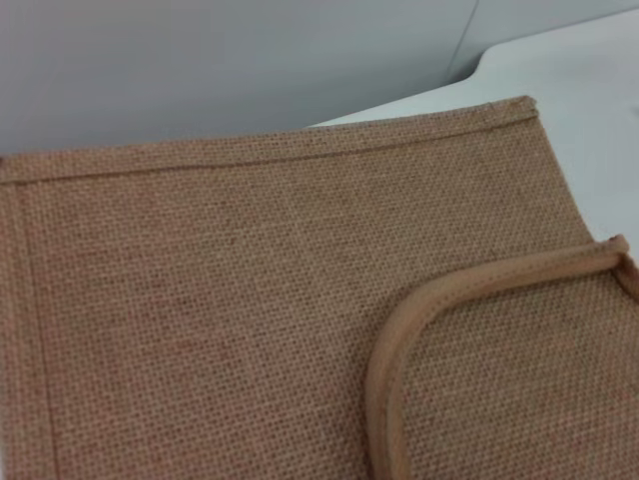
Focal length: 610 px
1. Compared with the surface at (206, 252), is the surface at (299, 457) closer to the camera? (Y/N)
Y
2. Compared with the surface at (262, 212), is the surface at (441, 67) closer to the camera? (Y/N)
N
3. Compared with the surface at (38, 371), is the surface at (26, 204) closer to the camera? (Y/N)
N
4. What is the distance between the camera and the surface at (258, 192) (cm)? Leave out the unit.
26.4
